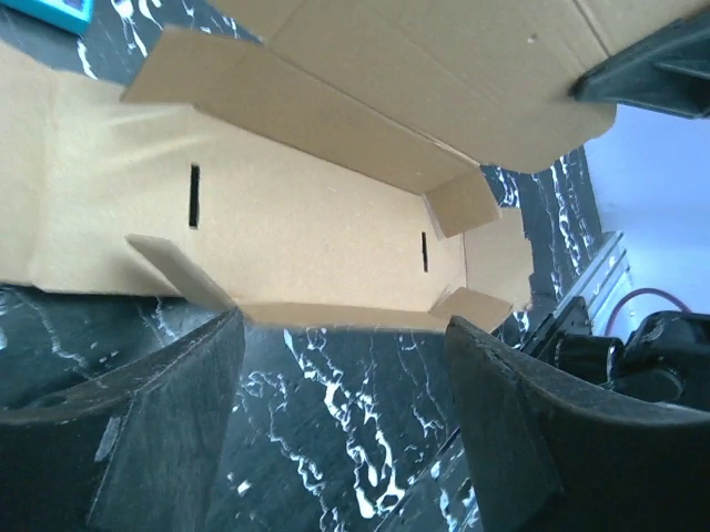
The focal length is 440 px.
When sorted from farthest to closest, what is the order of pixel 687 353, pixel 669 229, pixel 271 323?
1. pixel 669 229
2. pixel 687 353
3. pixel 271 323

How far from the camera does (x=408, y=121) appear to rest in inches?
9.12

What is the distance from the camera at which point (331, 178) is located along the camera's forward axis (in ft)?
0.868

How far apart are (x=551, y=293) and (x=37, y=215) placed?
0.487 m

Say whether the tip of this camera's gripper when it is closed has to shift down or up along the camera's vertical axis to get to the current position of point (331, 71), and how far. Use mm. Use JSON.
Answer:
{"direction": "up", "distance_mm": 106}

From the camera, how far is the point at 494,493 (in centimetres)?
10.0

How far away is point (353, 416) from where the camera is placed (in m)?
0.287

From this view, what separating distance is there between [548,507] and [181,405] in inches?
3.00

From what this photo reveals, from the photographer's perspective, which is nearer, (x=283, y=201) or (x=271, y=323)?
(x=271, y=323)

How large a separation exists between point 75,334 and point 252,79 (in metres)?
0.134

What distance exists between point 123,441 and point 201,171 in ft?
0.536

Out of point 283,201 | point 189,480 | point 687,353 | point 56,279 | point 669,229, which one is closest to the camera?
point 189,480

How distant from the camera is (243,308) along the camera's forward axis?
0.218 metres

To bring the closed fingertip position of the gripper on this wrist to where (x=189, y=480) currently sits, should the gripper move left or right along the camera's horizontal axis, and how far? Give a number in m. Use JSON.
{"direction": "left", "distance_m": 0.036}

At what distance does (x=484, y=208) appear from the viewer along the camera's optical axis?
30.5 cm

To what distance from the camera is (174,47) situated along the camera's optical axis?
16.6 centimetres

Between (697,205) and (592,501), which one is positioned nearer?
(592,501)

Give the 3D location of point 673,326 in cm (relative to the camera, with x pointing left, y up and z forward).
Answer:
(-30.5, -5.4, 40.1)

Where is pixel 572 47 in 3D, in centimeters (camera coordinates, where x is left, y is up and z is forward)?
(-10.7, 10.5, 20.3)

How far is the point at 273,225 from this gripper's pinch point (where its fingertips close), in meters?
0.105

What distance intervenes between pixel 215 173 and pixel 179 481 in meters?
0.157

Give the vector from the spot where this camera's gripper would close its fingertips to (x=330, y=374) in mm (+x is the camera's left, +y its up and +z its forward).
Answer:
(9, -48, 127)

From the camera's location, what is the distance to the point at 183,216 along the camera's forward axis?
0.678ft

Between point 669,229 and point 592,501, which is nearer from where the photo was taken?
point 592,501

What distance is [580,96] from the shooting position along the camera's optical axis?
0.745 feet

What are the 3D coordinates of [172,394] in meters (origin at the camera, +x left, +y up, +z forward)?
(0.037, -0.027, 0.092)

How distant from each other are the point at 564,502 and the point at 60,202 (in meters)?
0.197
